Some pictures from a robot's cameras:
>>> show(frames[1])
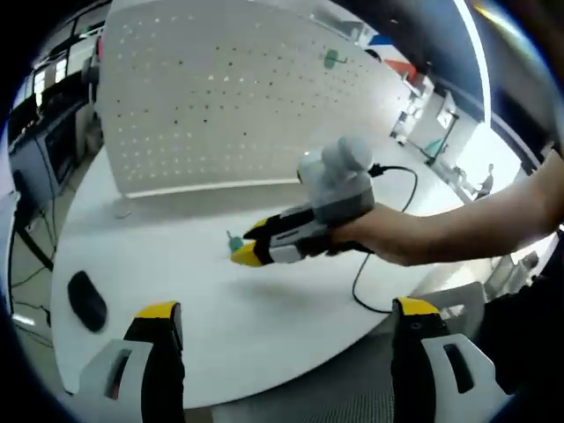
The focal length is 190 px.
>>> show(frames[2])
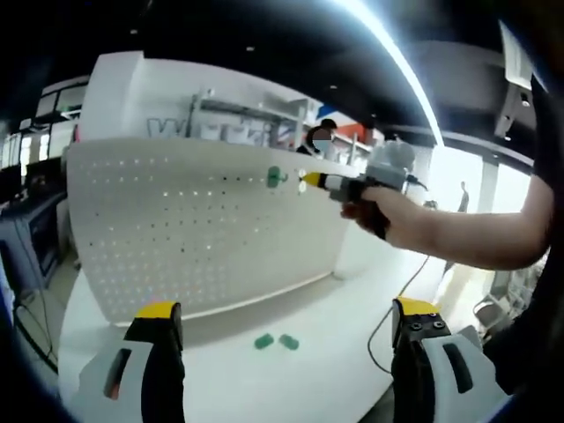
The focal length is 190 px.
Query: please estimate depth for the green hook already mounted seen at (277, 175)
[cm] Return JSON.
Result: {"answer_cm": 37}
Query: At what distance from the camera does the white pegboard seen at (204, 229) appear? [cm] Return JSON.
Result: {"answer_cm": 31}
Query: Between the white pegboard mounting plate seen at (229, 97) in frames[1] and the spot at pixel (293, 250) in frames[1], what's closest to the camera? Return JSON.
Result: {"answer": "spot at pixel (293, 250) in frames[1]"}
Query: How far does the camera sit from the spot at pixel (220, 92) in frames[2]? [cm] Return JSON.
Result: {"answer_cm": 226}
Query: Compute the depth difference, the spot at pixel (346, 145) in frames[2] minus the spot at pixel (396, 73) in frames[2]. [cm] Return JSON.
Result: {"answer_cm": 177}
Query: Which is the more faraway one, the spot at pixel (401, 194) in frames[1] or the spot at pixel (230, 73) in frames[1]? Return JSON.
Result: {"answer": "spot at pixel (401, 194) in frames[1]"}
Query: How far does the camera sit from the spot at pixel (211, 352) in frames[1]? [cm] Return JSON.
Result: {"answer_cm": 18}
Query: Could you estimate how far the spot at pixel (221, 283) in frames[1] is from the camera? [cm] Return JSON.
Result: {"answer_cm": 25}
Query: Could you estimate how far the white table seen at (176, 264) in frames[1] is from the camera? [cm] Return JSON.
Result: {"answer_cm": 25}
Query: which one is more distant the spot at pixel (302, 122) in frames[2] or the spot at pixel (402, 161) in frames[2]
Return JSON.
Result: {"answer": "spot at pixel (302, 122) in frames[2]"}
